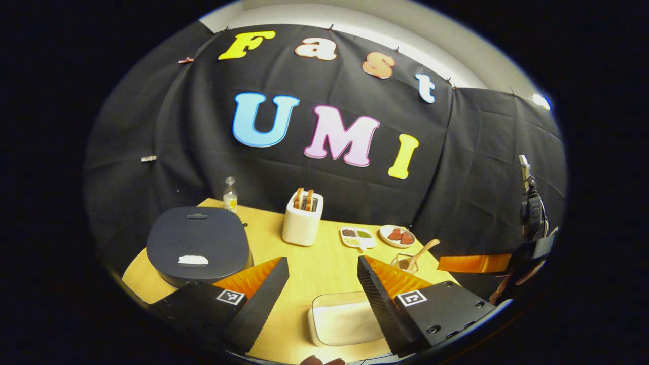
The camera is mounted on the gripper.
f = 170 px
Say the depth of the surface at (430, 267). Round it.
55 cm.
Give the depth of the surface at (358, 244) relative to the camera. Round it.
65 cm.
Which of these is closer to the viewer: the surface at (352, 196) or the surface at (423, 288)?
The surface at (423, 288).
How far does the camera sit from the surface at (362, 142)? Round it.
84 cm.
